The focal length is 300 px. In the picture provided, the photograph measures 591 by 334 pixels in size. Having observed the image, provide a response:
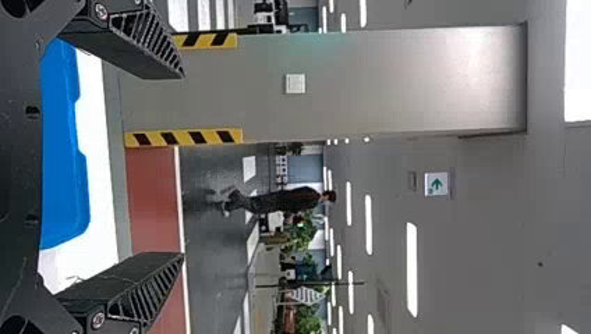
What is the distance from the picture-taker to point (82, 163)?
17.72 inches

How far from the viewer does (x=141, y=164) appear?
2363 mm

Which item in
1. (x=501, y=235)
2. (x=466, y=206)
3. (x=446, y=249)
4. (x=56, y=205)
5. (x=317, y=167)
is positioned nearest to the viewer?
(x=56, y=205)

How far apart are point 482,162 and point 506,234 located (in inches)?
23.69

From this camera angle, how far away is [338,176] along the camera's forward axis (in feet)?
32.011

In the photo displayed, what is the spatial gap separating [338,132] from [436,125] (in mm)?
659

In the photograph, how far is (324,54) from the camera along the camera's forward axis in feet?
6.482

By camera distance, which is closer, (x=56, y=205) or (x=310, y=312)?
(x=56, y=205)

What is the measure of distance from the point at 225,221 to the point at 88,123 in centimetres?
448.0

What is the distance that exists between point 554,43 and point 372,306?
18.563 ft

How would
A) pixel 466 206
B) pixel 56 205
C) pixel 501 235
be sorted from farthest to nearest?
1. pixel 466 206
2. pixel 501 235
3. pixel 56 205

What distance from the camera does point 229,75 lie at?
197.7 cm

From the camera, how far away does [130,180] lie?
2.211 m

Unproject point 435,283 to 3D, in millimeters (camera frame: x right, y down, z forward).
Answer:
(1603, 1350, 3438)

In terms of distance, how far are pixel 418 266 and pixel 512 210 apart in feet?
6.579

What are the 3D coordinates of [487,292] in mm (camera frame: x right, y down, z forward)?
(1596, 1063, 2492)

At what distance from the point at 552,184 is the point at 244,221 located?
5.517 m

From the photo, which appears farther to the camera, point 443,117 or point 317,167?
point 317,167

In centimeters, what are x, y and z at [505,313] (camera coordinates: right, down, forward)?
(159.1, 112.8, 226.9)

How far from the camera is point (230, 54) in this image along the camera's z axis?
77.63 inches

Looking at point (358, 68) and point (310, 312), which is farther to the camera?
point (310, 312)

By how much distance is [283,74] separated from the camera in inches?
77.89

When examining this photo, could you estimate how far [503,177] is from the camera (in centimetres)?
223.3
